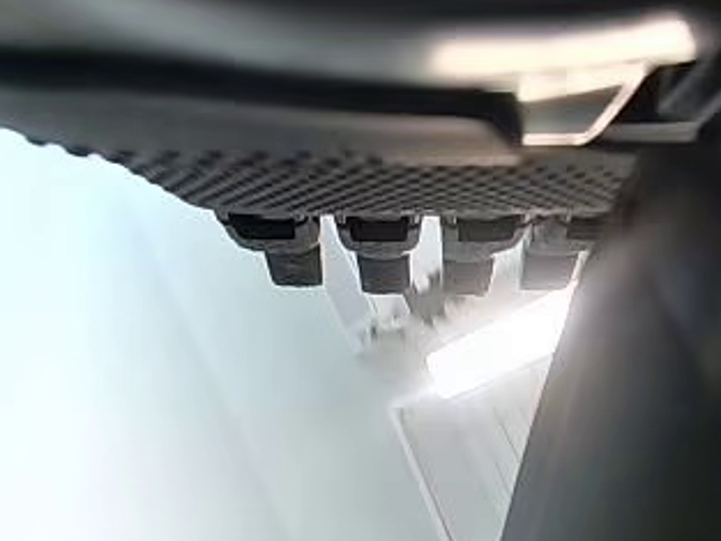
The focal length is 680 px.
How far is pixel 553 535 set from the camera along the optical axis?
6.1 centimetres

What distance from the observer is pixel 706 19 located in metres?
0.047

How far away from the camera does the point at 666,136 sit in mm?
55

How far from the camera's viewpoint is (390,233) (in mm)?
118

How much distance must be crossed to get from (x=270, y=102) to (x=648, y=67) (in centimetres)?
2.7

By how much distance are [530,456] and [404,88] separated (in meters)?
0.039

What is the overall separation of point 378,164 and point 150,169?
0.023 metres

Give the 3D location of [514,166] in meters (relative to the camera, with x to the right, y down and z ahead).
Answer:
(0.014, -0.009, 0.065)

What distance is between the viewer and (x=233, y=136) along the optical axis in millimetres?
61

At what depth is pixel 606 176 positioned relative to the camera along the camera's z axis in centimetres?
6.6

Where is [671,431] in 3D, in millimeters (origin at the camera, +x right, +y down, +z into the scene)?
(25, 13, 52)

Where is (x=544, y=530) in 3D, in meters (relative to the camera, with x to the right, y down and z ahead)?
(0.018, 0.025, 0.062)

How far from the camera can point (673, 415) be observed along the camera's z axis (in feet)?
0.171

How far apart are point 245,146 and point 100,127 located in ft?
0.037

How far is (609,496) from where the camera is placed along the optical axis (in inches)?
2.20

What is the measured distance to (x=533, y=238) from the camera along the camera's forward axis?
11.4 cm

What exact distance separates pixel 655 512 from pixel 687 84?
0.109ft

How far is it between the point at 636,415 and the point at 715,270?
0.013 metres
